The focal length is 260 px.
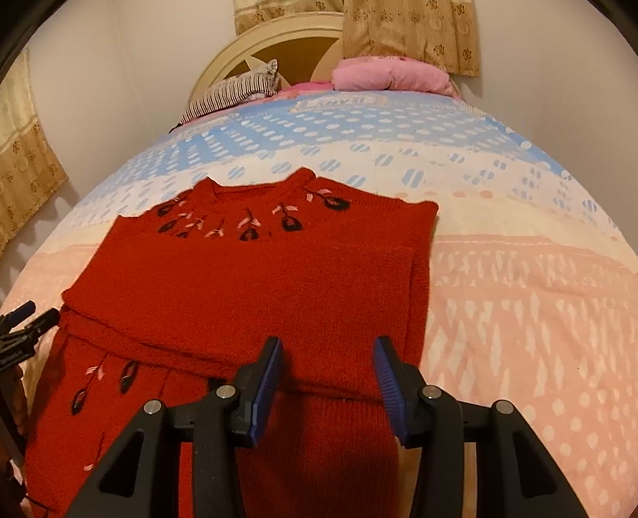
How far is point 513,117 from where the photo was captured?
45.15 inches

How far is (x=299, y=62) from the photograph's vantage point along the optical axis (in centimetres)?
124.2

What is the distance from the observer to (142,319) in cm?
15.3

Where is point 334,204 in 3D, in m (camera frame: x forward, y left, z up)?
(0.249, -0.015, 0.054)

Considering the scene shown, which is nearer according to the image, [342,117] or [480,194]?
[480,194]

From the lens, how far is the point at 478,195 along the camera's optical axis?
23.5 cm

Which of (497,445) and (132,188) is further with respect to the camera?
(132,188)

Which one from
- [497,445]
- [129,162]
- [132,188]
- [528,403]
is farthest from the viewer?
[129,162]

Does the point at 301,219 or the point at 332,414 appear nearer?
the point at 332,414

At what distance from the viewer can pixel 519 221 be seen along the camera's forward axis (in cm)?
19.6

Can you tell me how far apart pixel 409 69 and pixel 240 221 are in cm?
109.0

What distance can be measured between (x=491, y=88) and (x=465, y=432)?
74.14 inches

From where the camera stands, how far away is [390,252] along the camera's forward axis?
0.17 m

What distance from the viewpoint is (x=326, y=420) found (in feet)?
0.34

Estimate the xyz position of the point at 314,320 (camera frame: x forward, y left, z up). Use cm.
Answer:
(14.0, 0.3, -3.4)

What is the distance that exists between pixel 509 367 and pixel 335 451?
4.30 inches

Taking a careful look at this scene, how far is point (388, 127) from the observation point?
0.45 metres

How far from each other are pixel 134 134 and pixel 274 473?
2.45 metres

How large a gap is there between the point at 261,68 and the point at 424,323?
5.611 ft

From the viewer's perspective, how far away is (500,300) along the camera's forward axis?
14.4 cm

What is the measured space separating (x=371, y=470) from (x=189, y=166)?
565mm

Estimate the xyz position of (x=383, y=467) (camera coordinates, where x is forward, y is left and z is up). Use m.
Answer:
(0.083, -0.028, -0.092)

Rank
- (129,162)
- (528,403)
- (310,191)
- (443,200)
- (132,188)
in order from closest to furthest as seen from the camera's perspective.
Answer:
(528,403) → (443,200) → (310,191) → (132,188) → (129,162)
